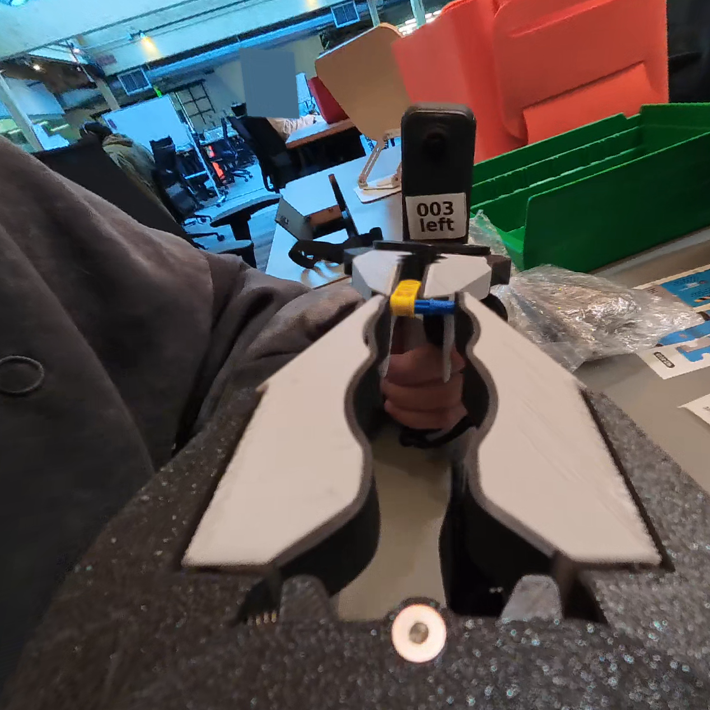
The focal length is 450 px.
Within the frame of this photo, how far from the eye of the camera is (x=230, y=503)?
0.075m

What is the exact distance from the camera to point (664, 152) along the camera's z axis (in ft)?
1.229

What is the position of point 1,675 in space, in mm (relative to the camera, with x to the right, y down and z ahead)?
(-173, 160, 263)

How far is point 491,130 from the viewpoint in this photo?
591 millimetres

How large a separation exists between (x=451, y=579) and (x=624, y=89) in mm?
655

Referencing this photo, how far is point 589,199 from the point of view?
39.2 cm

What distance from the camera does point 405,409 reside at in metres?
0.272

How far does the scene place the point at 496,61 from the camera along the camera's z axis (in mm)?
518

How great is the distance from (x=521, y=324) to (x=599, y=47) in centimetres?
44.8

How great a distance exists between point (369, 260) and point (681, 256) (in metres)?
0.381

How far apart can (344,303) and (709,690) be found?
33.2 cm

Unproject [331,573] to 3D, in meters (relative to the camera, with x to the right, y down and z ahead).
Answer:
(-0.003, 0.034, 0.074)

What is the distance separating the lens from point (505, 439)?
0.079 meters

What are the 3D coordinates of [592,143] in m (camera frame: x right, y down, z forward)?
(0.323, -0.287, 0.559)

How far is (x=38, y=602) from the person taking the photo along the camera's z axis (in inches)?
11.12

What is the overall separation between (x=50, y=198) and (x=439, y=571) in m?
0.332

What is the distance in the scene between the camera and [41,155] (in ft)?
3.921
